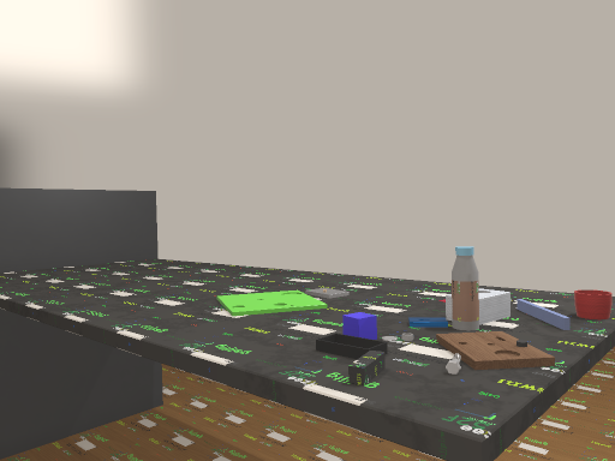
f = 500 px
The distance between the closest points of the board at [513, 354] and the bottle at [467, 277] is 0.06 m.
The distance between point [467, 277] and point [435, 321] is 0.10 m.
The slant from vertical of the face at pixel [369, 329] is 0 deg.
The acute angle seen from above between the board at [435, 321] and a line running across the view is 8 deg.
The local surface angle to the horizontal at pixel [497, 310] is 90 deg.
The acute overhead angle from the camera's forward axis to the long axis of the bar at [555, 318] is 1 deg.
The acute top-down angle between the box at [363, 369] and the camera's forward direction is 28 deg.
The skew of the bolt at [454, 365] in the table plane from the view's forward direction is 23 deg.
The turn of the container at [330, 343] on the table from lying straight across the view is 41 deg.
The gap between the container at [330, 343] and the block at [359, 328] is 0.02 m.
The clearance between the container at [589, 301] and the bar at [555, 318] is 0.06 m.
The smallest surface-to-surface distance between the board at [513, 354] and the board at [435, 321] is 0.09 m.
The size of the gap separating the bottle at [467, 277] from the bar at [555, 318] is 0.13 m.
